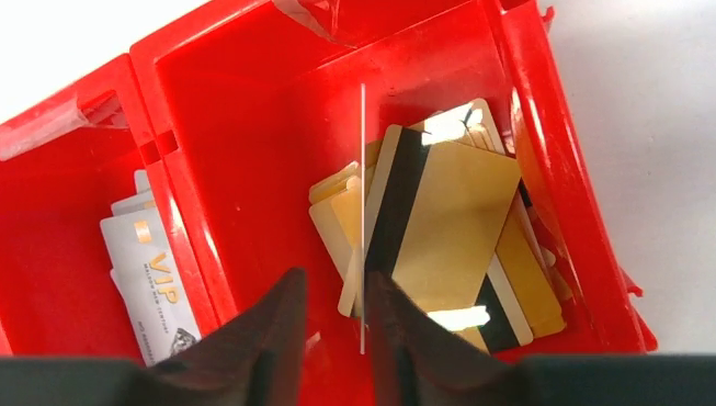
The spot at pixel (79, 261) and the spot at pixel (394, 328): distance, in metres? 0.20 metres
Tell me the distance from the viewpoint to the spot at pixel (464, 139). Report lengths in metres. 0.18 metres
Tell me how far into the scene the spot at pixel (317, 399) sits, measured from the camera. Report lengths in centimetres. 18 centimetres
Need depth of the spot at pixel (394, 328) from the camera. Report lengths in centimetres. 9 centimetres
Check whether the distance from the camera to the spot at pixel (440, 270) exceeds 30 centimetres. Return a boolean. false
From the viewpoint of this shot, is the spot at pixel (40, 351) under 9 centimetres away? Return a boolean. false
